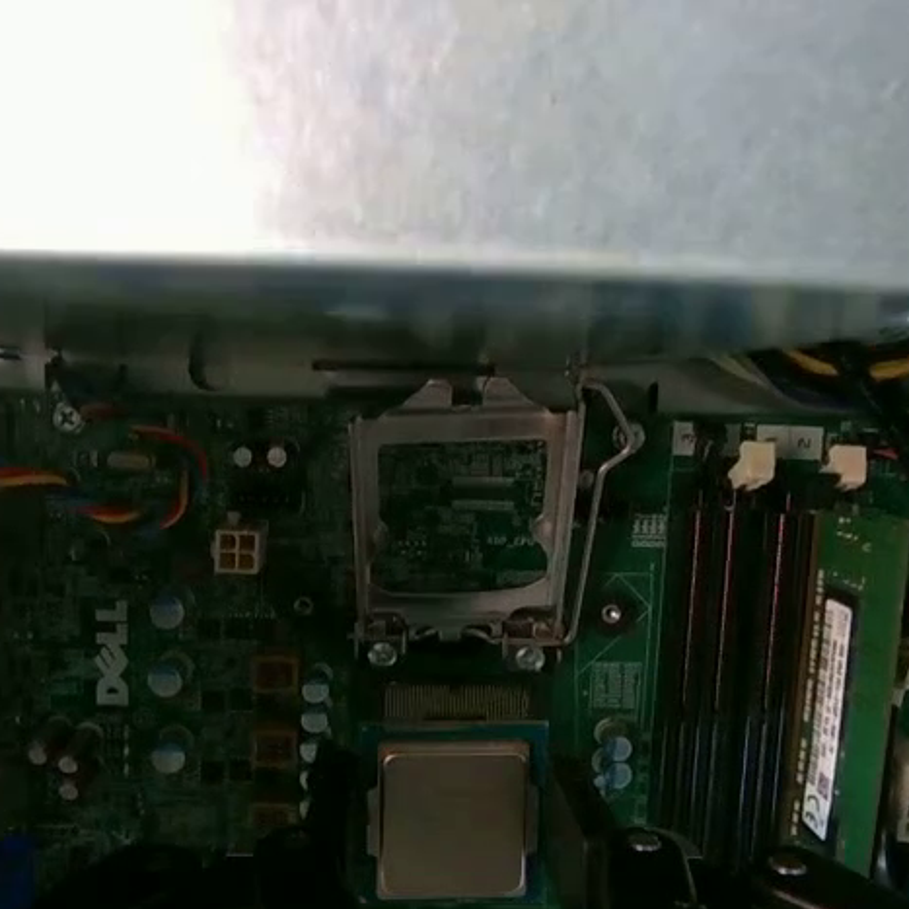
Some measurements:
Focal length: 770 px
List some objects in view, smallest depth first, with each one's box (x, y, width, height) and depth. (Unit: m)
white cable connector: [728, 440, 49, 51]; 0.168 m
white cable connector: [821, 444, 47, 48]; 0.168 m
metal CPU socket bracket: [350, 378, 234, 282]; 0.185 m

